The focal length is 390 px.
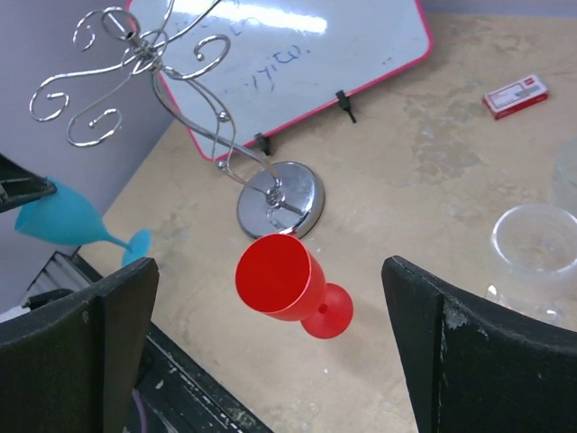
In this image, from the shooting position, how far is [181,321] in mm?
606

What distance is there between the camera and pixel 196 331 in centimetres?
58.6

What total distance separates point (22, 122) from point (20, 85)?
64 mm

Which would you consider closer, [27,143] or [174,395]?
[174,395]

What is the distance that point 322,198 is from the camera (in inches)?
23.40

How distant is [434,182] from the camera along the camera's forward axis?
54.4 centimetres

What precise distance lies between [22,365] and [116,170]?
0.86 m

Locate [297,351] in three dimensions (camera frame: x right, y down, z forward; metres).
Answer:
(0.012, 0.177, 0.510)

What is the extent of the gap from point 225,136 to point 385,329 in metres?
0.41

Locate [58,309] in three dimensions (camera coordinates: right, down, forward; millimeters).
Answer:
(-55, 22, 90)

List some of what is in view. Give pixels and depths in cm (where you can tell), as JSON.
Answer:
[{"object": "red wine glass", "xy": [289, 280]}, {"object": "small red box", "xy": [517, 96], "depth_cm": 53.7}]

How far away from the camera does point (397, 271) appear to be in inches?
5.25

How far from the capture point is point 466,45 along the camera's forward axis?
0.63m

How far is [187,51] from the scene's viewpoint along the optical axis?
2.110 ft

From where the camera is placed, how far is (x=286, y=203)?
60.3 cm

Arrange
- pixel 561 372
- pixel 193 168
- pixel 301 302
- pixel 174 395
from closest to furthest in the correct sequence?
pixel 561 372 → pixel 301 302 → pixel 174 395 → pixel 193 168

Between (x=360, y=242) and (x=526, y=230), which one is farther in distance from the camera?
(x=360, y=242)

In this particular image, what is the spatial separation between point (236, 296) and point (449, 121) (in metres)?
0.41
